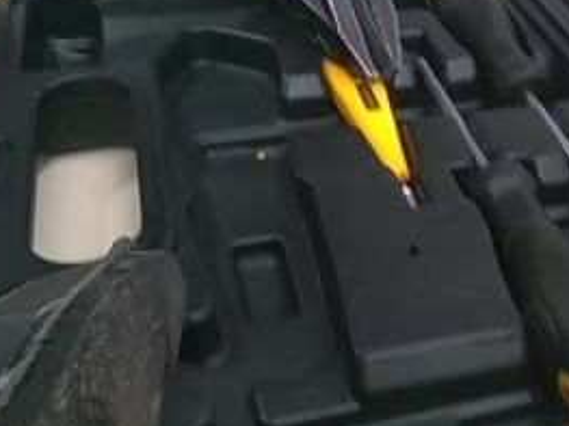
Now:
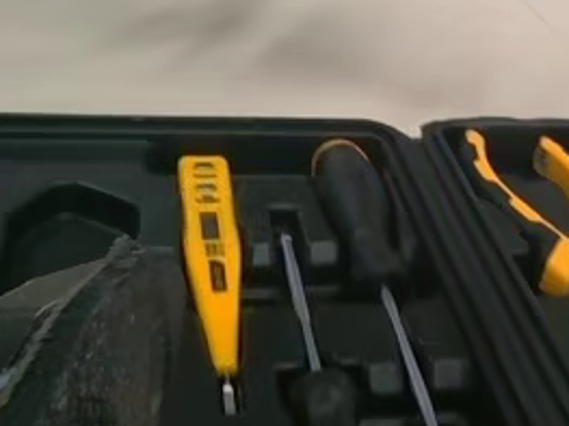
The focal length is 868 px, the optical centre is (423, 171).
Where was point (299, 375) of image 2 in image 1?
[471, 171]
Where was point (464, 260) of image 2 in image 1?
out of view
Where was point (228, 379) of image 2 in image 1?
[404, 182]
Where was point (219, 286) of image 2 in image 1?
[371, 105]
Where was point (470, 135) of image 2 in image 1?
out of view
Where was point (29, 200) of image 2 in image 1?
[169, 46]
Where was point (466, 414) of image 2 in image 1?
out of view
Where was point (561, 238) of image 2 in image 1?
out of view
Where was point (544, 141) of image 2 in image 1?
out of view
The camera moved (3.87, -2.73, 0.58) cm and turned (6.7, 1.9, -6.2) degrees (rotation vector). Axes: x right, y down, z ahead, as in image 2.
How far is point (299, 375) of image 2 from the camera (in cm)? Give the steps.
Match in image 1: (471, 171)
Lens distortion: small
Without the rotation = (471, 171) rotated by (-6.7, -1.9, 6.2) degrees = (437, 276)
Parallax in x = 437 - 299 = 138 px
Pixels from centre = 437 - 423 = 14 px
Depth = (focal length * move right - pixels from centre * move ahead) / parallax = (868 * 3.87 - 14 * 0.58) / 138 = (3359.16 - 8.12) / 138 = 3351.04 / 138 = 24.3 cm
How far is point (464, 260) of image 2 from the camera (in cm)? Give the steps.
Match in image 1: out of view, so can't triangulate
Estimated depth ≈ 28.6 cm
